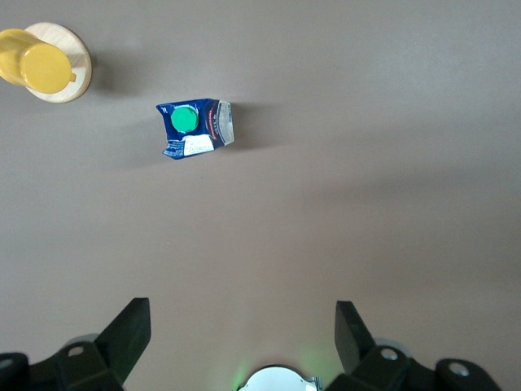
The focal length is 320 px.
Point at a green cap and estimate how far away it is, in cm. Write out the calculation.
Position in the image: (185, 120)
Edge pixels: (171, 119), (198, 119)
Span in pixels = 198 - 171 = 27 px
Real span ≈ 3.4 cm
Depth = focal length · real span / span in pixels = 320 · 3.4 / 27 = 40.3 cm
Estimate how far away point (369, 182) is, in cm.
60.9
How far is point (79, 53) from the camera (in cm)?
54.6
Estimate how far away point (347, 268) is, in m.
0.657
